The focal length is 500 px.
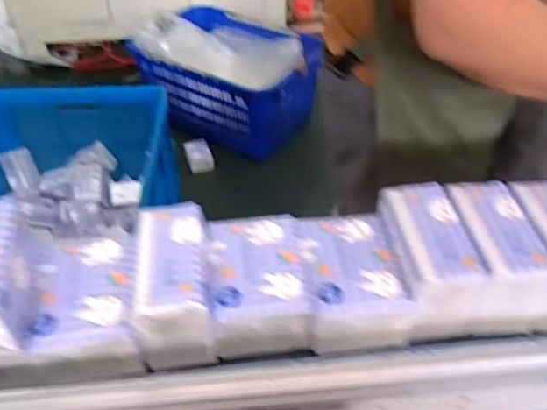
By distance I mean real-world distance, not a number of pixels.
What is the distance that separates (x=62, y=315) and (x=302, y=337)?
0.205 m

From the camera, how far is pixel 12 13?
2.173 m

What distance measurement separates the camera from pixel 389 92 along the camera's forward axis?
68.6 centimetres

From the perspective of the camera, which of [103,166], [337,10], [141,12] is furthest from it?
[141,12]

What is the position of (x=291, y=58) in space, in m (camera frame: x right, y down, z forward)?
(0.075, -0.606, 2.078)

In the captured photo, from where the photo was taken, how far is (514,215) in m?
0.469

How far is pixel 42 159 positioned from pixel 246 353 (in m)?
1.433

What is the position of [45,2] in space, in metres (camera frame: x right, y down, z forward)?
(-0.980, -0.871, 2.174)

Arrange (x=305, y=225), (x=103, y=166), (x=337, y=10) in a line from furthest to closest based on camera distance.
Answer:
(x=103, y=166), (x=337, y=10), (x=305, y=225)

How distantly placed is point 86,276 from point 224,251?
12.3 centimetres

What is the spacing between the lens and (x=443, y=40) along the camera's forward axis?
0.531 m

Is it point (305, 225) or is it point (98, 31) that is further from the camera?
point (98, 31)

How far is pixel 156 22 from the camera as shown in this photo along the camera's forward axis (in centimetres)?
211.5

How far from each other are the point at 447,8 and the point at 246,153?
1.603 metres

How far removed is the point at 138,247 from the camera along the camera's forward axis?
444 millimetres

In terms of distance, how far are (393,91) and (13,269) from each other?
0.513 m

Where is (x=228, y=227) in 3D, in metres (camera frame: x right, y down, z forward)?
(-0.044, 0.022, 0.491)

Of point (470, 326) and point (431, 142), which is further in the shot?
point (431, 142)

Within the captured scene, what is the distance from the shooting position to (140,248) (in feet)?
1.450

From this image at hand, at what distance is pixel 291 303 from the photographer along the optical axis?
424 millimetres

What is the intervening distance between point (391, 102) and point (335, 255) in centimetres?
31.3

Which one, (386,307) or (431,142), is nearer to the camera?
(386,307)

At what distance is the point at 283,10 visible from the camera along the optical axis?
2.330 meters
